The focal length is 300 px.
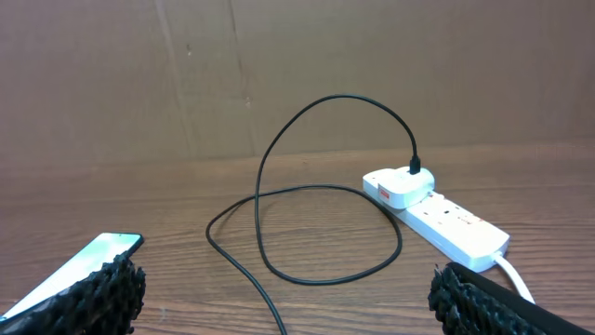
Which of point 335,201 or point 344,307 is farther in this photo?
point 335,201

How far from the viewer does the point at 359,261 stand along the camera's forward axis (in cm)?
34.6

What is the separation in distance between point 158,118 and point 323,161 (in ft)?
1.203

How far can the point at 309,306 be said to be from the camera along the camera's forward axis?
298mm

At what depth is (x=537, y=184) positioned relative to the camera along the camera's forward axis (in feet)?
1.450

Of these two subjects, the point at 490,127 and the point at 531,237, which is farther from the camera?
the point at 490,127

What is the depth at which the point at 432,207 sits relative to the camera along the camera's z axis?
0.377 meters

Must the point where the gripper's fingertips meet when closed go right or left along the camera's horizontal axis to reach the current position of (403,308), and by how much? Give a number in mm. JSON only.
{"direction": "right", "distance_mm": 104}

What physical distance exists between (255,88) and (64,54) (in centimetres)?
39.8

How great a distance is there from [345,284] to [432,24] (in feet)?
1.484

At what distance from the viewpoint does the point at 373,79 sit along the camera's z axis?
22.12 inches

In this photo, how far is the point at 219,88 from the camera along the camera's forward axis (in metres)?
0.603

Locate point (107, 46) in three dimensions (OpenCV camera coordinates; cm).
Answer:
(-37.1, -23.7, 59.2)

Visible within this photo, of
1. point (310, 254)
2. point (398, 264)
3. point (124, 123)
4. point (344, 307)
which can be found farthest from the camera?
point (124, 123)

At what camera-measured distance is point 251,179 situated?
55.8cm

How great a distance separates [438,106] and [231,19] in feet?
1.370

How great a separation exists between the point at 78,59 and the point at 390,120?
643mm

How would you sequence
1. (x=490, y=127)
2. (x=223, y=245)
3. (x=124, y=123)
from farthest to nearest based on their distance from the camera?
1. (x=124, y=123)
2. (x=490, y=127)
3. (x=223, y=245)

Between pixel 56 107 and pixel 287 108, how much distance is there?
0.519 meters

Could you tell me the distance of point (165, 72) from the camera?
60.1 cm

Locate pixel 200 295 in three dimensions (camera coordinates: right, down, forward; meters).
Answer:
(-0.103, 0.140, 0.326)

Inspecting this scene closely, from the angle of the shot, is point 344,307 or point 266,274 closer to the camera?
point 344,307

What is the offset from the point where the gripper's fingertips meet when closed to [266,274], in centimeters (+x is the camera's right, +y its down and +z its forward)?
(-3.2, 8.8, 24.7)

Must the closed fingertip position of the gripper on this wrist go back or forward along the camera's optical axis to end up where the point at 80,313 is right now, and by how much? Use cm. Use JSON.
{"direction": "back", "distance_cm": 2.9}

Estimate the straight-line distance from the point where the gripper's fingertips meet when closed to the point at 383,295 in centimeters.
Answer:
24.3

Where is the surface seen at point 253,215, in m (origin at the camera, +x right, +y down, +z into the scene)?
(-0.062, 0.073, 0.452)

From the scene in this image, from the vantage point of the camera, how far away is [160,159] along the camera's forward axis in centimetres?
69.0
